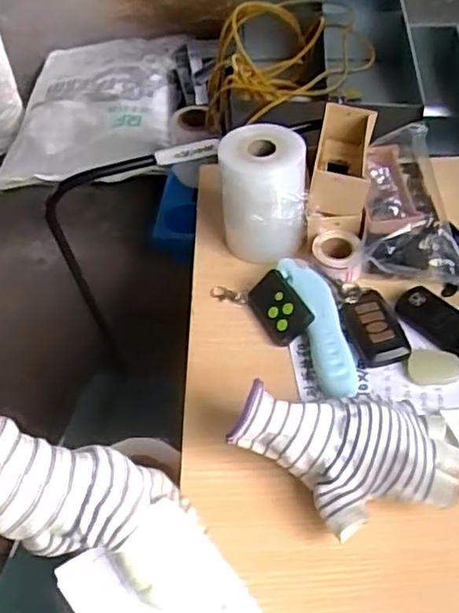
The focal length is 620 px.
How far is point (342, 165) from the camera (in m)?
0.545
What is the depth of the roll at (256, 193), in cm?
56.0
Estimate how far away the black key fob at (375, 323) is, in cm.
50.9
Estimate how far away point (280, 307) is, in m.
0.515
